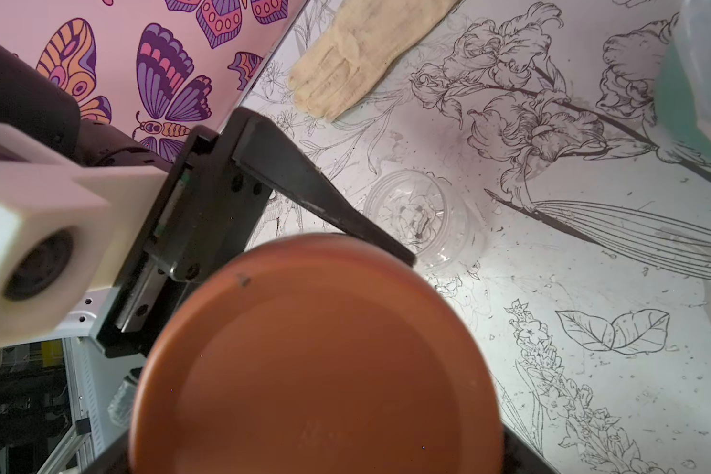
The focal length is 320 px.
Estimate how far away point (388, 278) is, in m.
0.066
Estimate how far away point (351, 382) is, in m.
0.067
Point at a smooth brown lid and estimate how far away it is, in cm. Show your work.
Location: (365, 449)
Edges: (141, 382), (491, 382)
Apparent size = 491 - 141 = 350 px
Physical size: about 7.2 cm
Distance from the camera = focal length * physical size / apparent size = 320 * 7.2 / 350 = 6.6 cm
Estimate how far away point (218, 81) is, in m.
0.600
